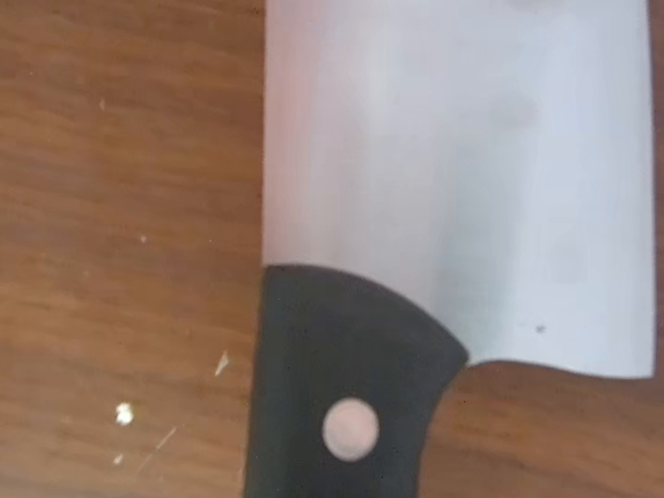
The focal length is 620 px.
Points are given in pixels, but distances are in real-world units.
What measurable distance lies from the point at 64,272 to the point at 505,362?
12.2 centimetres

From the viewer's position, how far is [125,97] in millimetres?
168

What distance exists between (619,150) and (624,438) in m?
0.07

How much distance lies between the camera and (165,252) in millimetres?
165

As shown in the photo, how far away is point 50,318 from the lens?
0.16m

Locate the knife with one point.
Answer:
(449, 55)

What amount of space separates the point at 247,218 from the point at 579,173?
0.09 m

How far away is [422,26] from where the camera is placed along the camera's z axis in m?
0.15

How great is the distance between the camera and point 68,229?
163mm

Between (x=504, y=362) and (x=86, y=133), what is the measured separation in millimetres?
129

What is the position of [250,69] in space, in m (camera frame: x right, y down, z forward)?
(-0.023, -0.046, 0.173)

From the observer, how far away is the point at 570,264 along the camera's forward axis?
15.0cm

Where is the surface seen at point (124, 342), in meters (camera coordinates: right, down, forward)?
(-0.055, 0.023, 0.161)

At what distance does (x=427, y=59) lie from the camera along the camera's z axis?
0.15m

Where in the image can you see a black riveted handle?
(338, 470)

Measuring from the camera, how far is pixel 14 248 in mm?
160
